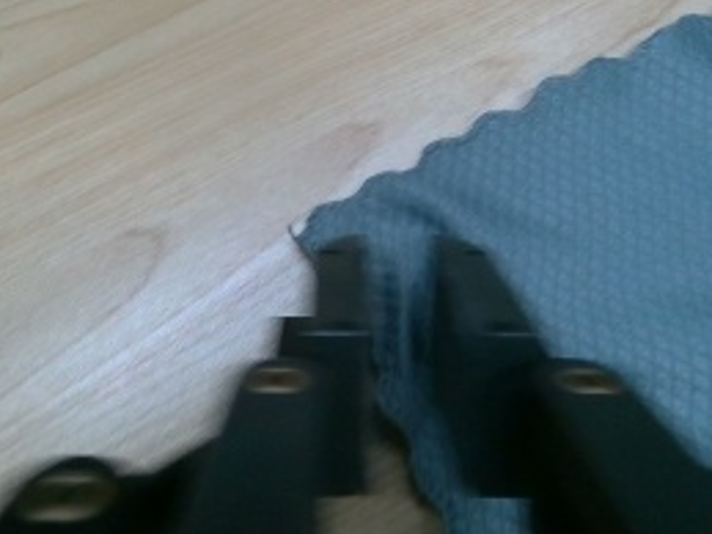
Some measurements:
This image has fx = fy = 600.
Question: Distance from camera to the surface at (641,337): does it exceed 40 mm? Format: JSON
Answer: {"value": true}

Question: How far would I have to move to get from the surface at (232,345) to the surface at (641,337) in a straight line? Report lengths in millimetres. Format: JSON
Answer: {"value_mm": 70}

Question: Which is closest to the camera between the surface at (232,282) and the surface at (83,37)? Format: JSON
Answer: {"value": "surface at (232,282)"}

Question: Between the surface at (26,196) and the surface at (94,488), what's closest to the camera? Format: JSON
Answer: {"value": "surface at (94,488)"}

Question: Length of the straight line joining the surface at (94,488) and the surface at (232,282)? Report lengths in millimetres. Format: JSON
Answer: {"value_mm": 60}

